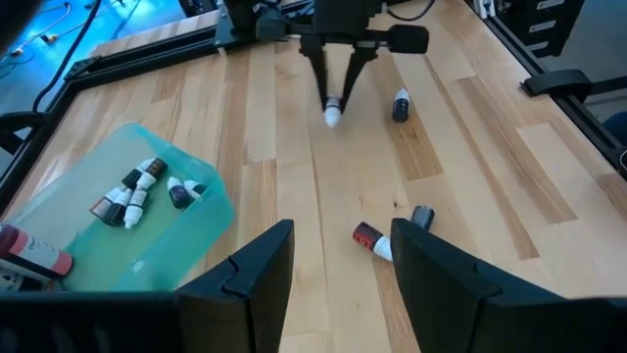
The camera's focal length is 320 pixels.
(1) tool tip to the white cap at pixel 331,111, distance please
(in mm)
Solution: about 281 millimeters
